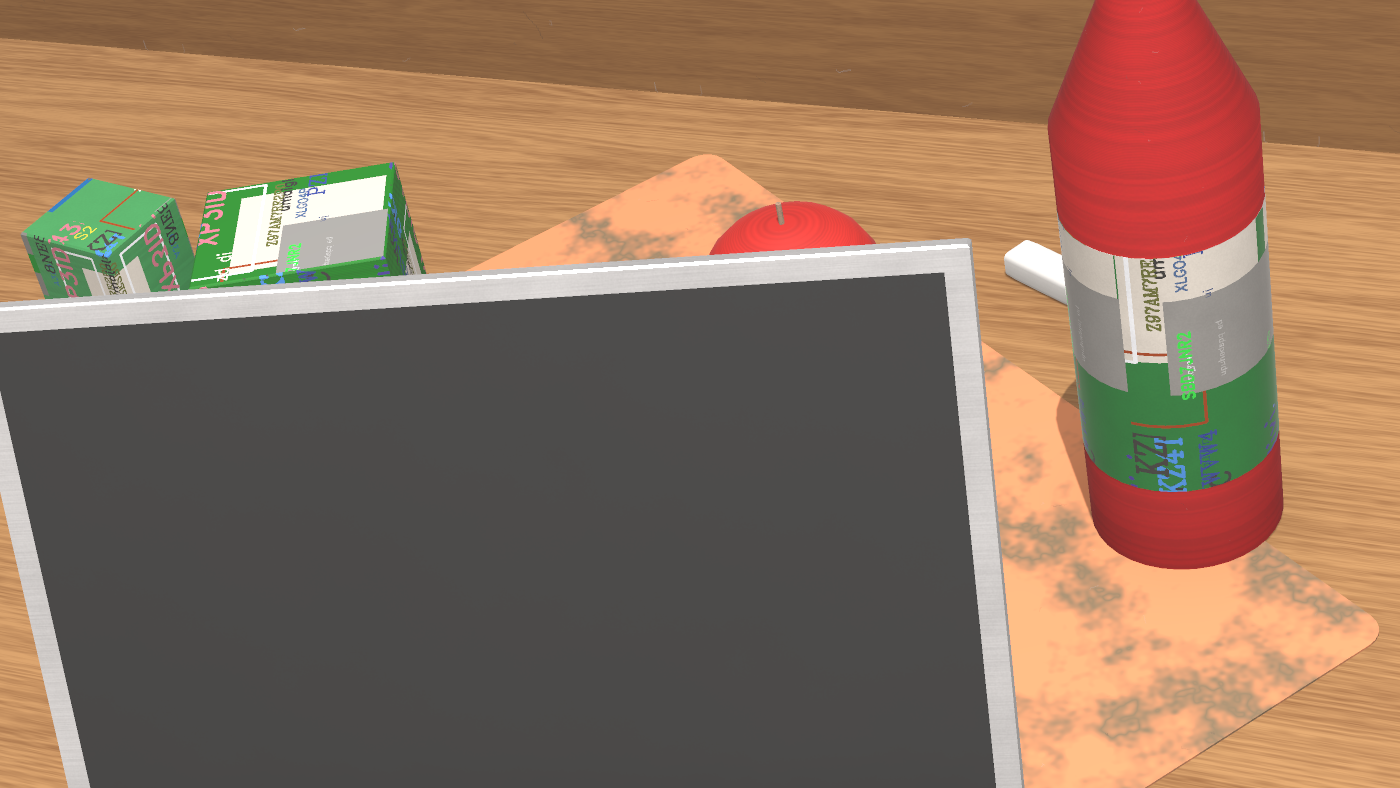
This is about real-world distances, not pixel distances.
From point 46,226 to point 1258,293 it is 0.46 m.
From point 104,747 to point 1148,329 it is 0.41 m.
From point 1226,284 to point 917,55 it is 0.68 m.
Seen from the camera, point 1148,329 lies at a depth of 1.04 m.
